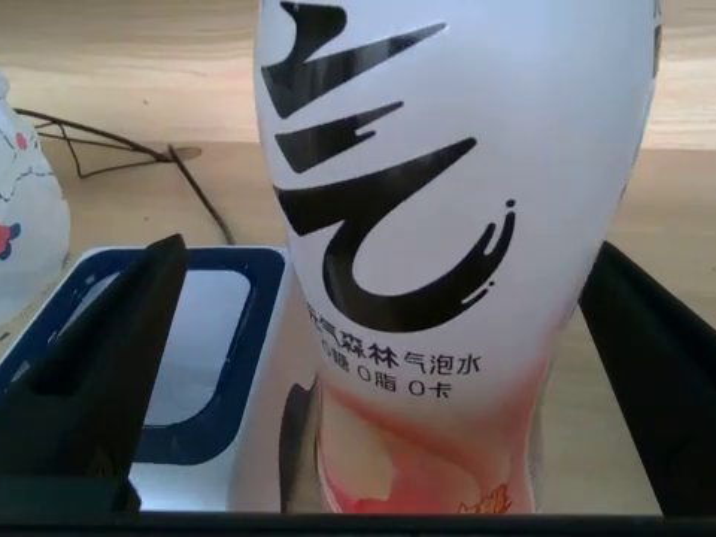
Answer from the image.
Prompt: distance camera the point at (570,384)
Give it in cm.
Response: Looks like 22.2 centimetres.

Prompt: Depth to the point at (24,239), please. Give it in cm.
Response: It's 28.8 centimetres away.

Prompt: What's the distance to the point at (209,282) from the camera position (cm)?
Response: Estimated at 16.9 centimetres.

Prompt: Let me know the depth of the point at (148,173). Give it in cm.
Response: Approximately 46.7 centimetres.

Prompt: With the point at (36,143) as zero, what's the depth of the point at (173,217) (cm)?
Response: It's 7.5 centimetres farther away.

Prompt: What's the z-distance of the point at (52,212) from the camera (cm)?
Response: 31.6 centimetres or so.

Prompt: Measure the point at (24,239) to the point at (52,212), straight line. Give it in cm.
Response: Looks like 3.4 centimetres.

